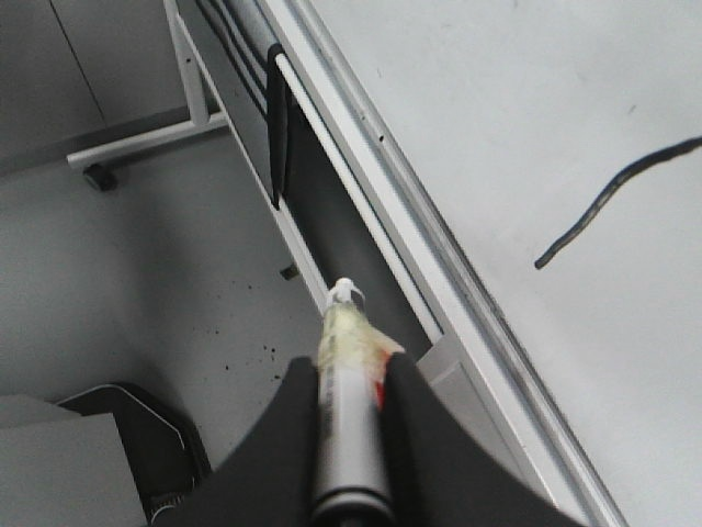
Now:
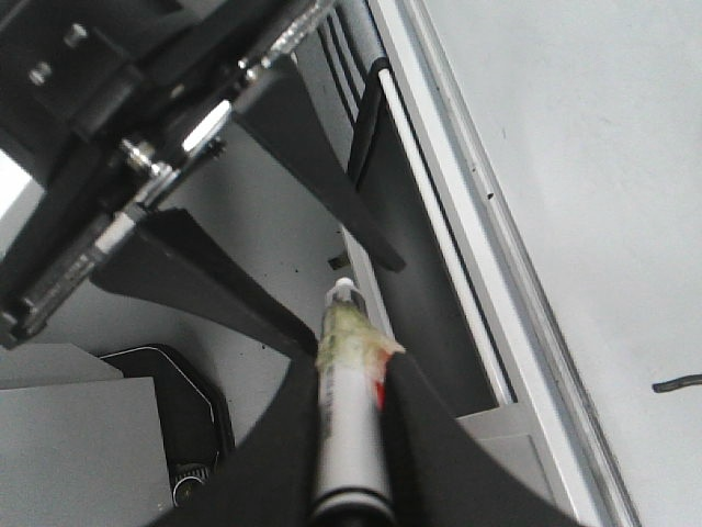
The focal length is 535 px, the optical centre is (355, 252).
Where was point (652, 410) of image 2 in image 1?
[539, 288]
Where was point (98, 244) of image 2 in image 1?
out of view
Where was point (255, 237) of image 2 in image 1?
[202, 261]
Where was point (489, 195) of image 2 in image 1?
[381, 138]
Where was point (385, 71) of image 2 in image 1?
[280, 56]
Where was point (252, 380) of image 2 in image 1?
[221, 402]
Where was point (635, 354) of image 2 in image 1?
[516, 240]
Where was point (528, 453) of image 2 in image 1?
[464, 383]
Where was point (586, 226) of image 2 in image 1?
[455, 134]
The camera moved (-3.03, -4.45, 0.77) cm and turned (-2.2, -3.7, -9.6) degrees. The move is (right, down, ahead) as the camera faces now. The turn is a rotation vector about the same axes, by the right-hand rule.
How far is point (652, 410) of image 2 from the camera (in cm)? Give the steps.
Same point in image 1: (539, 288)
Lens distortion: small
Without the rotation = (539, 288) rotated by (2.2, 3.7, 9.6) degrees = (571, 302)
Parallax in y = 302 - 410 = -108 px
Pixels from centre = 302 - 252 = 50 px
Depth = (focal length * move down - pixels from centre * move ahead) / parallax = (535 * (-4.45) - 50 * 0.77) / (-108) = (-2380.75 - 38.5) / (-108) = -2419.25 / (-108) = 22.4 cm
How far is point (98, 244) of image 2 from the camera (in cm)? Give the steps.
Same point in image 1: out of view, so can't triangulate
Depth by eye ~ 15.9 cm
